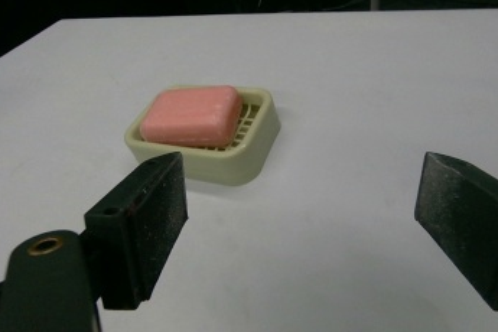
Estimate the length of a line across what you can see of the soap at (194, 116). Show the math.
True size ≈ 7.9 cm
Opposite edges: (145, 116), (238, 116)
Size in pixels = 238 - 145 = 93 px
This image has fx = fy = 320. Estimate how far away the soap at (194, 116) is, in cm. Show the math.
Depth = focal length * true size / size in pixels = 320 * 7.9 / 93 = 27.2 cm
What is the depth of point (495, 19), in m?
0.335
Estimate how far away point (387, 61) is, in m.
0.321
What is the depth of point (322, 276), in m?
0.191
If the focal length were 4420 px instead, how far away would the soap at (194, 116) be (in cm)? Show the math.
Depth = focal length * true size / size in pixels = 4420 * 7.9 / 93 = 375.5 cm
